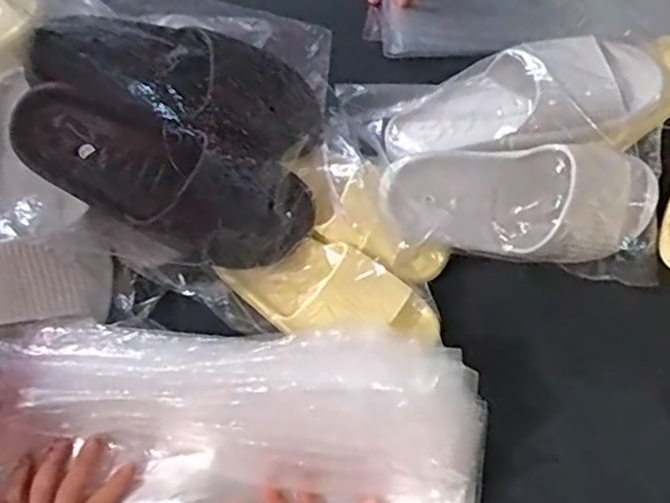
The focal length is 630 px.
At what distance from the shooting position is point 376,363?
1.586 feet

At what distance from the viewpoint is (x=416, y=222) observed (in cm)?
58.0

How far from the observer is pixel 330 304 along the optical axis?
1.820 ft

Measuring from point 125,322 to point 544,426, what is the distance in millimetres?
402

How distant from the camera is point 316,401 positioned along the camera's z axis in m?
0.46

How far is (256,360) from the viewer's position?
505 millimetres

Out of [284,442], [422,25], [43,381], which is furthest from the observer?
[422,25]

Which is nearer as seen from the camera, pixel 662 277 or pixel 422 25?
pixel 662 277

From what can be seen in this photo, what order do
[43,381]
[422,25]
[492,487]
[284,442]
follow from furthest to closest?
[422,25] > [492,487] > [43,381] > [284,442]

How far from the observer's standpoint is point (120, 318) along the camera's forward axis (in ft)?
1.94

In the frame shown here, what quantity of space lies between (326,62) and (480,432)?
1.309 ft

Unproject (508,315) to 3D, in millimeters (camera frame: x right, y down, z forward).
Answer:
(168, 62, 611)

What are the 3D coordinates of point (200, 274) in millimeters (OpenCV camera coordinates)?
(-126, 21, 591)

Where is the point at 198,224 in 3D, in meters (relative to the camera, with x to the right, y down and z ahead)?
(-0.120, -0.023, 0.554)

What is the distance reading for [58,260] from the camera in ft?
1.85

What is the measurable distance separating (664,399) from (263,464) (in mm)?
362

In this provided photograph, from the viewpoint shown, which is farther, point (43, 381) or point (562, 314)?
point (562, 314)

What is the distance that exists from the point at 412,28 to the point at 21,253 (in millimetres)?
476

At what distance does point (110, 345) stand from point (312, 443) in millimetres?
205

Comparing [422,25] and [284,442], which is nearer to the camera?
[284,442]

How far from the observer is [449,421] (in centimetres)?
48.1

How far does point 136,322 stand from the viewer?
23.40 inches

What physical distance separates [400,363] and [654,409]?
0.839 feet
